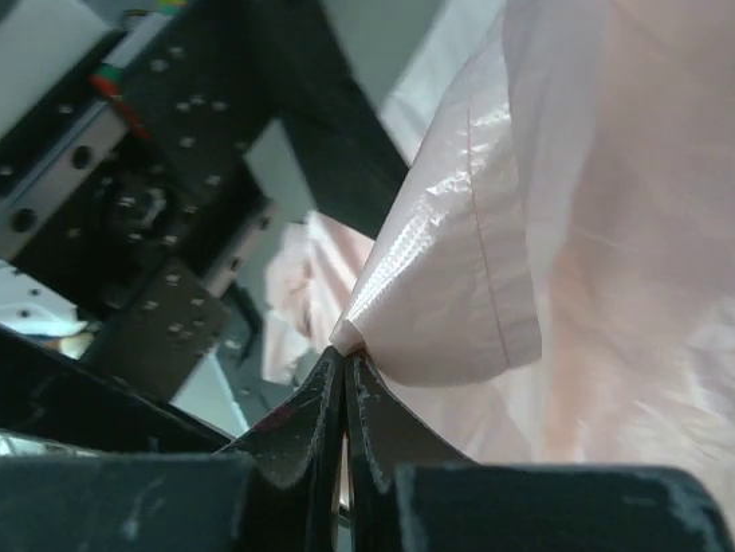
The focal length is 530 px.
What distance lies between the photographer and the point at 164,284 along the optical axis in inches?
6.38

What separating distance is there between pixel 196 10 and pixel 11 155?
0.06m

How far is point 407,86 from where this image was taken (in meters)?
0.33

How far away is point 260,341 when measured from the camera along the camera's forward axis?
0.52 meters

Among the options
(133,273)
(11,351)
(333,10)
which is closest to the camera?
(11,351)

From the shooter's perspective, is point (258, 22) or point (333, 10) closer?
point (258, 22)

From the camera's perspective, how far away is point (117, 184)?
147 millimetres

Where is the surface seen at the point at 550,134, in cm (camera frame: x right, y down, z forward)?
(9.1, -7.0, 26.2)

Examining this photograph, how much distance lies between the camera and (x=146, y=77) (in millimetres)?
127

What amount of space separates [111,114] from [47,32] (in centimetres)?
2.1

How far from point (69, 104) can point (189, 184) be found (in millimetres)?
37

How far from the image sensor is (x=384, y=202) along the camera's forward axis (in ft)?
0.57

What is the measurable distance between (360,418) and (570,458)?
0.732 feet

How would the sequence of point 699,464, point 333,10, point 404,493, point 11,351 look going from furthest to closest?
point 333,10 > point 699,464 > point 11,351 > point 404,493

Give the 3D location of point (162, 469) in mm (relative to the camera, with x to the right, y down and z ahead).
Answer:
(-13, 12, 33)

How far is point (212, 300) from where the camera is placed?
0.18m

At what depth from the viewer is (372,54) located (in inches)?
13.80

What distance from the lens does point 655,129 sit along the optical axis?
225mm

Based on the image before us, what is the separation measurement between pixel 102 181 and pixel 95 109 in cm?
2.2

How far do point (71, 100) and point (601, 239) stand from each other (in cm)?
22.1

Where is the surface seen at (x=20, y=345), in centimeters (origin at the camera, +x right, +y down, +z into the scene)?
(-7.6, 1.5, 11.2)

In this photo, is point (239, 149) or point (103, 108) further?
point (239, 149)
